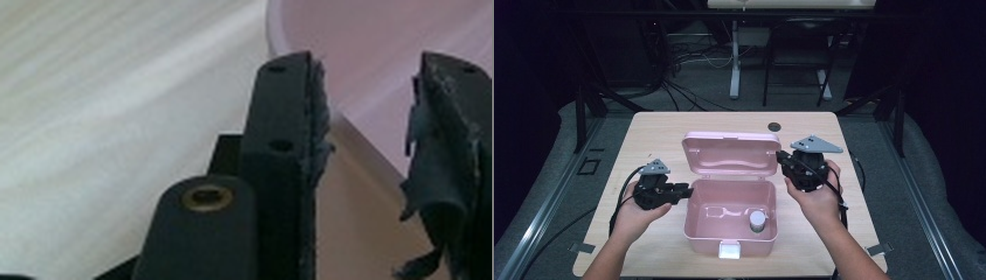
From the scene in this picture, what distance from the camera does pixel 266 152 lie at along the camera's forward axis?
78 mm

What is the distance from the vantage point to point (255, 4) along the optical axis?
10.84 inches

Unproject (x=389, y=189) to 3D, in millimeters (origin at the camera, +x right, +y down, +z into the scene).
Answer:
(24, 8, 98)

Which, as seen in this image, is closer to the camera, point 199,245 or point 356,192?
point 199,245

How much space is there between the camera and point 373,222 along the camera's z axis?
11.9cm

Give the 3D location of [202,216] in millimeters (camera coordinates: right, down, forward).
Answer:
(-5, 8, 71)

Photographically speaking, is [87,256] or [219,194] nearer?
[219,194]

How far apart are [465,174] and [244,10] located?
0.677 feet

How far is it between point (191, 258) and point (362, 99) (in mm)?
197

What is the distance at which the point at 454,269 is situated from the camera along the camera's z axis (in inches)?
3.26

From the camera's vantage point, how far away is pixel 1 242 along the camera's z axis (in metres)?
0.226

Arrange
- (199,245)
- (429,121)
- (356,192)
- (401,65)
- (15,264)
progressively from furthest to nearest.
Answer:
1. (401,65)
2. (15,264)
3. (356,192)
4. (429,121)
5. (199,245)

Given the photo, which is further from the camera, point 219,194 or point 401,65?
point 401,65

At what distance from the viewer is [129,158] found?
241mm

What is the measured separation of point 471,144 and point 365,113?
0.571ft

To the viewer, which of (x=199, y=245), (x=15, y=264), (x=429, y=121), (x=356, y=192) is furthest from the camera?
(x=15, y=264)

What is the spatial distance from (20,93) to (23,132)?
0.017 m

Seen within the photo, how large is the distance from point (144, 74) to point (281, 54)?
153 mm

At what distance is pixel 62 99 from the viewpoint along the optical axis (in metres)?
0.249

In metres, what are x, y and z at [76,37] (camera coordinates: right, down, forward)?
(-0.070, -0.043, 0.261)

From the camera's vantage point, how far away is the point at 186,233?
6.8 cm

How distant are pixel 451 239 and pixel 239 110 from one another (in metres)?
0.175

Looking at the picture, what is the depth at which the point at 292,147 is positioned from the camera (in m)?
0.080
